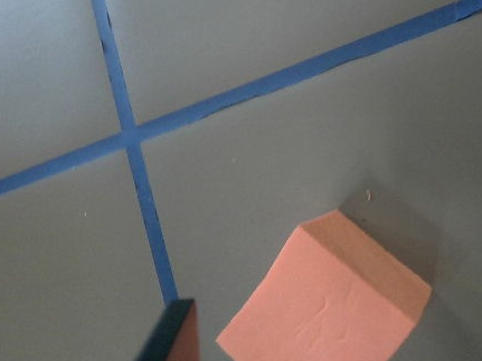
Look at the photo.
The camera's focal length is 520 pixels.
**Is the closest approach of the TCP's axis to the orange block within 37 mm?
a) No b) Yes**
b) Yes

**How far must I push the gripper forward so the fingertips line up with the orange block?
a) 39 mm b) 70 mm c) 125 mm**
a) 39 mm

